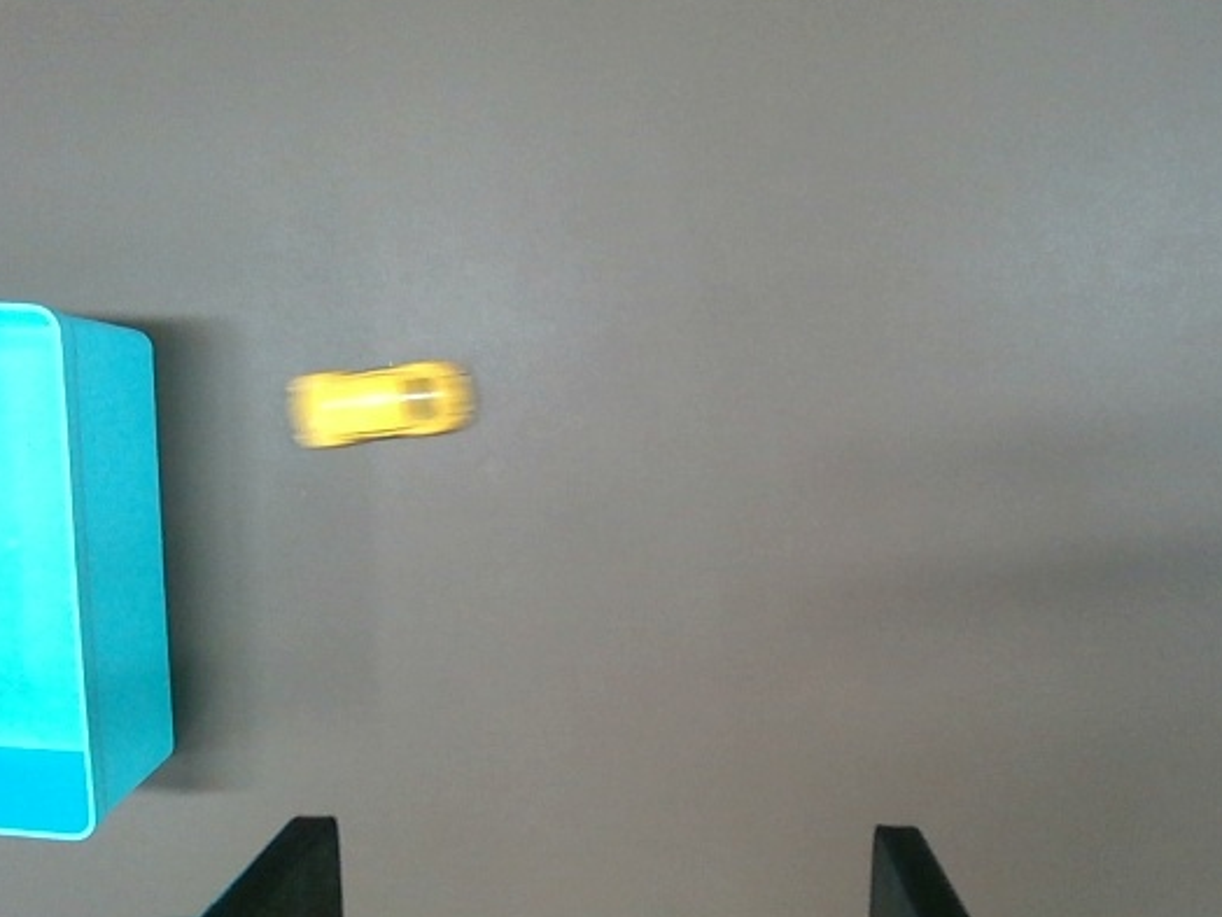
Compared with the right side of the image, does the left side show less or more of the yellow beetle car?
More.
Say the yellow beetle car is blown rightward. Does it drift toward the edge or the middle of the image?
The middle.
